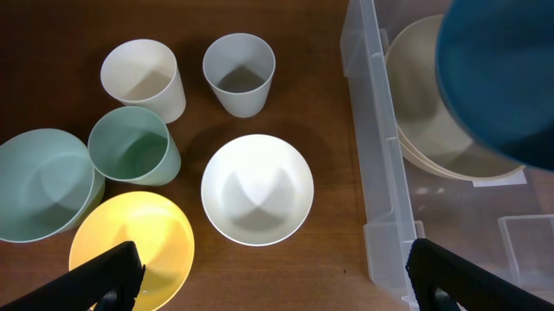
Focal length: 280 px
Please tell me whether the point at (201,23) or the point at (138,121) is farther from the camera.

The point at (201,23).

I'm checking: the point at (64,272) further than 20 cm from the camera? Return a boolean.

True

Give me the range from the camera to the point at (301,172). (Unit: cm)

32.3 cm.

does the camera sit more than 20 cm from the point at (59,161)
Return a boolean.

True

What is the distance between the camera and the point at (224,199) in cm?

33.5 cm.

